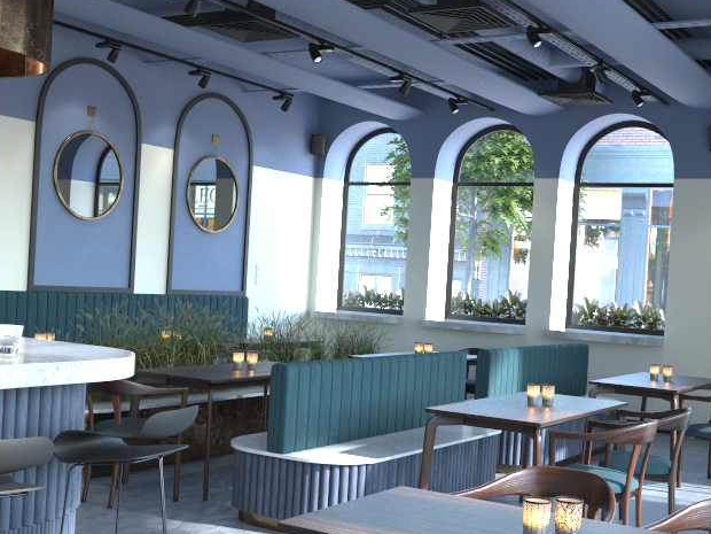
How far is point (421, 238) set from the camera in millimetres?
12211

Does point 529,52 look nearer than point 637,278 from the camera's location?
Yes

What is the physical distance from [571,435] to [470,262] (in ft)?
23.8

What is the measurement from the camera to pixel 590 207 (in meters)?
11.6

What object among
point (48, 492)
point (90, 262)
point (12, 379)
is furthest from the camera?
point (90, 262)

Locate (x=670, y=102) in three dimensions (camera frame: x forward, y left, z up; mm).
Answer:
(10625, -3323, 1732)

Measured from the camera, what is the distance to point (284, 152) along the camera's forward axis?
493 inches

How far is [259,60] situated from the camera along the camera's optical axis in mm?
9690

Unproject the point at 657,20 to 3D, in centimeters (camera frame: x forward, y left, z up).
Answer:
(871, -261, 213)

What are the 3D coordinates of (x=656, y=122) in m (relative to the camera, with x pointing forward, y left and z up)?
(10.70, -3.20, 1.54)

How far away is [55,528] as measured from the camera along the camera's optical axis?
396 centimetres

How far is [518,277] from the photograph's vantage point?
1203 cm

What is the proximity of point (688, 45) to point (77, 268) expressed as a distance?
6.03 m

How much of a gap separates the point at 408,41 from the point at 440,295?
4.56 meters

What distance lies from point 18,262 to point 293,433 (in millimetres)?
4615

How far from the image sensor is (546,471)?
3759 millimetres

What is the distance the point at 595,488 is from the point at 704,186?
7.47m

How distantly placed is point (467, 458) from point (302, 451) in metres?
1.38

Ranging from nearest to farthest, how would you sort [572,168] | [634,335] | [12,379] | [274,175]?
[12,379] < [634,335] < [572,168] < [274,175]

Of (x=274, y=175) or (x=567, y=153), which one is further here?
(x=274, y=175)

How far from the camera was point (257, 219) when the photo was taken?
12136 millimetres

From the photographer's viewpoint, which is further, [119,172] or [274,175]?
[274,175]

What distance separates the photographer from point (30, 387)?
3.80 meters
